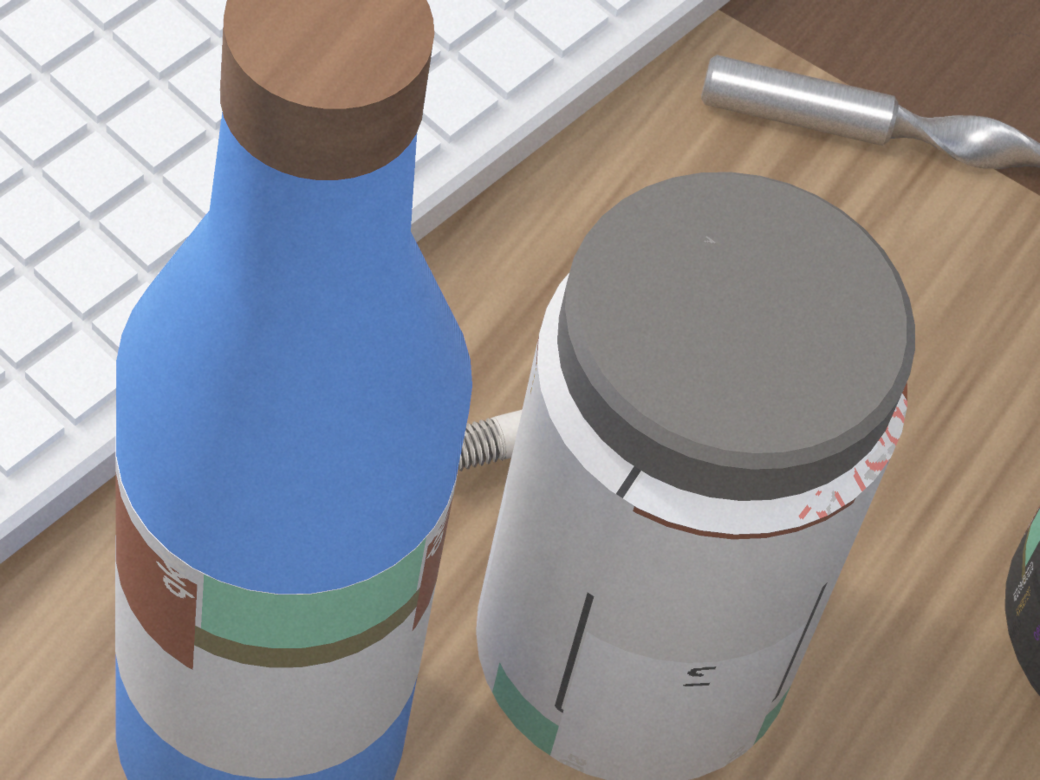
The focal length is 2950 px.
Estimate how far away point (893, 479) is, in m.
0.66
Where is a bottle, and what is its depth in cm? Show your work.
Position in the image: (289, 419)
Endpoints: (116, 389), (471, 389)
Size in the image = 471 - 116 = 355 px
Actual size ≈ 5.9 cm
Depth = focal length × actual size / size in the image = 2950 × 5.9 / 355 = 49.0 cm
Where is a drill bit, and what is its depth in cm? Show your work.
Position in the image: (861, 114)
Endpoints: (868, 141), (879, 93)
Size in the image = √((879 - 868)² + (141 - 93)²) = 49 px
Actual size ≈ 1.2 cm
Depth = focal length × actual size / size in the image = 2950 × 1.2 / 49 = 72.2 cm
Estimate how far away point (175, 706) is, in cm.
55.0
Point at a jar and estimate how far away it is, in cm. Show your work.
Position in the image: (690, 472)
Endpoints: (523, 406), (850, 549)
Size in the image = √((850 - 523)² + (549 - 406)²) = 357 px
Actual size ≈ 6.7 cm
Depth = focal length × actual size / size in the image = 2950 × 6.7 / 357 = 55.4 cm
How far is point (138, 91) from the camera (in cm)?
67.7
